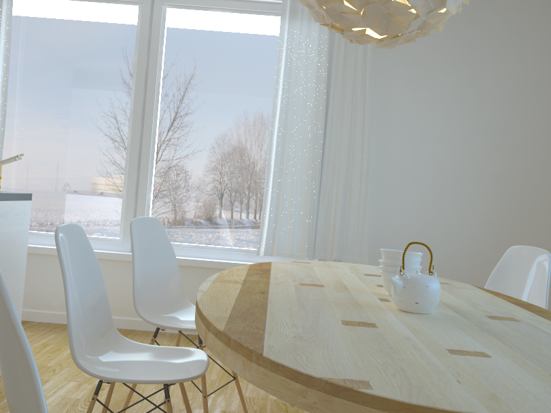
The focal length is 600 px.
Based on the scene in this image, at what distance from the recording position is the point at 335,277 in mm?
2501

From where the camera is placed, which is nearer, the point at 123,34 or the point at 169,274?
the point at 169,274

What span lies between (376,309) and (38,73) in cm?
358

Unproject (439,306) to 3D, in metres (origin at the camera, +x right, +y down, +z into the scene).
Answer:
(0.53, 0.32, 1.97)

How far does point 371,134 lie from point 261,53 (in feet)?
3.34

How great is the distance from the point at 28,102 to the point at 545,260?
144 inches

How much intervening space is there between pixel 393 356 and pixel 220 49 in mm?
3550

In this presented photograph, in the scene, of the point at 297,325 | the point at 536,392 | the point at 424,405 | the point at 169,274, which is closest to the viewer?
the point at 424,405

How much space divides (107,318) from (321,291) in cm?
77

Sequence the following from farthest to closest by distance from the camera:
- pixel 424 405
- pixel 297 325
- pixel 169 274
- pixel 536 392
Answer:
pixel 169 274 → pixel 297 325 → pixel 536 392 → pixel 424 405

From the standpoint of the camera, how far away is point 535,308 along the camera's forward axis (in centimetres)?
209

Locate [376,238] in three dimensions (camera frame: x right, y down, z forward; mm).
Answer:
(731, 232, 4355)

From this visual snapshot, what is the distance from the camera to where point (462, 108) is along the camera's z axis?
434 centimetres

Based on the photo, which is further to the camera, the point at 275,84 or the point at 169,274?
the point at 275,84

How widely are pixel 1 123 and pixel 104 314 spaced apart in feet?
9.07

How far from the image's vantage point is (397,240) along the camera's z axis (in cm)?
435

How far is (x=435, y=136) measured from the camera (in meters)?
4.34

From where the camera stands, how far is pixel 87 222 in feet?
14.6

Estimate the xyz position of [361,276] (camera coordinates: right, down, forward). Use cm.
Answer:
(37, 30, 262)

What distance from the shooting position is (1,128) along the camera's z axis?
14.2ft

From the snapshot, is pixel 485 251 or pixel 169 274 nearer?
pixel 169 274

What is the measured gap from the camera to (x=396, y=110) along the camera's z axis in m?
4.34

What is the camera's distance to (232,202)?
14.6 ft
